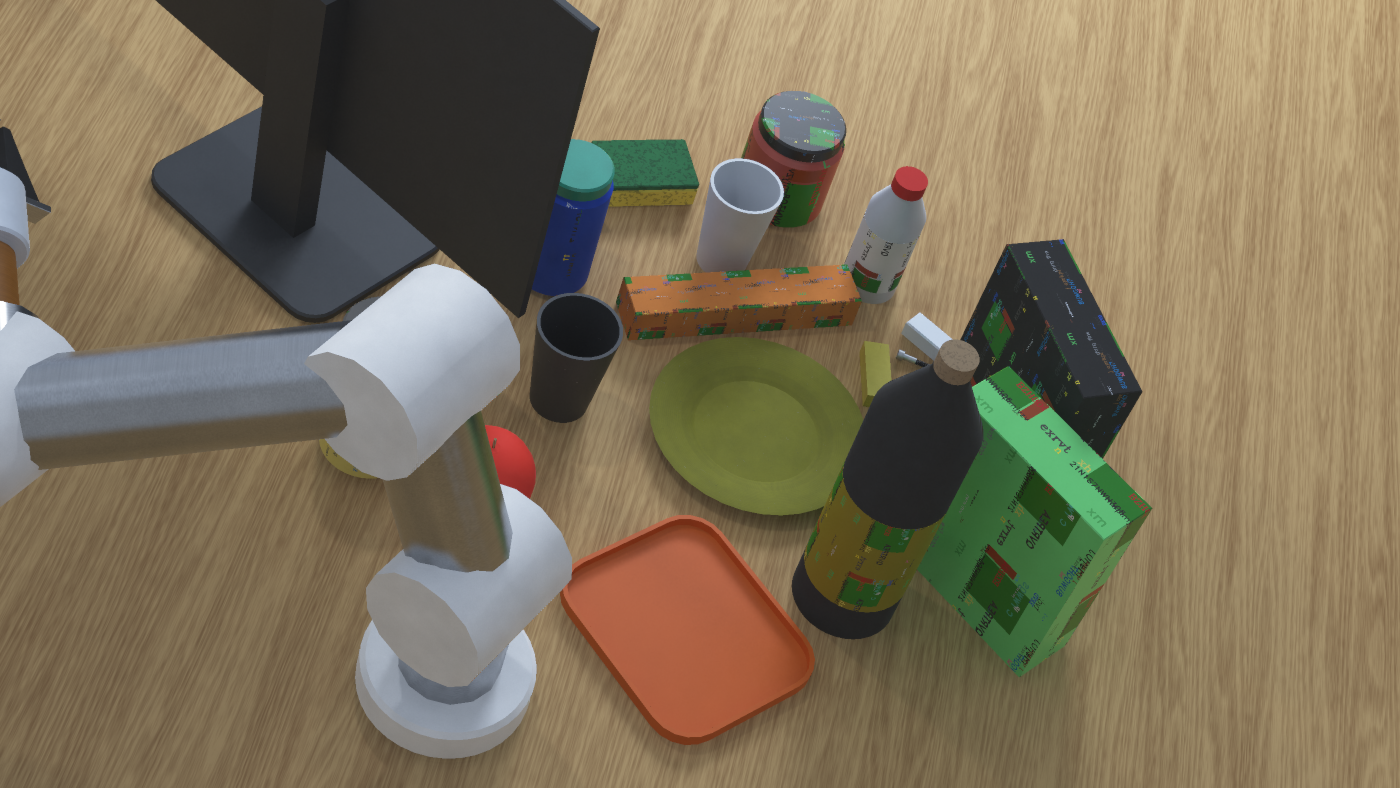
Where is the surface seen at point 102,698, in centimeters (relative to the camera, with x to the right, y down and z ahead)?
(-43.7, 22.3, 172.4)

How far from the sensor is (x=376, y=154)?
6.333 feet

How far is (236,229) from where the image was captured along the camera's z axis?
2.02m

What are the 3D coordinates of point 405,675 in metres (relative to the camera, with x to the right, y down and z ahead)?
(-0.219, 0.209, 1.748)

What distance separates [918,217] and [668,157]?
248mm

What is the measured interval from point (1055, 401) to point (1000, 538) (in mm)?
118

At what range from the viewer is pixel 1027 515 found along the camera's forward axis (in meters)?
1.83

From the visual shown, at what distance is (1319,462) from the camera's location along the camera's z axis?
2.16 m

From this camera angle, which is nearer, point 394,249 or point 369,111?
point 369,111

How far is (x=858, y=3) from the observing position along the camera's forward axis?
241.6 cm

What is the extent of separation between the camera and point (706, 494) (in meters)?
1.95

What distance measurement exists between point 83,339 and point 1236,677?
3.269 feet

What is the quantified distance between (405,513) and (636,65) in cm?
79.0

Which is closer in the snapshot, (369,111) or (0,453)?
(0,453)

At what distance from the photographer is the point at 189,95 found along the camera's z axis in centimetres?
212.2

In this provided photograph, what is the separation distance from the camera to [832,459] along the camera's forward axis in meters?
2.01

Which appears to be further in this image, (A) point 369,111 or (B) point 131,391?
(A) point 369,111
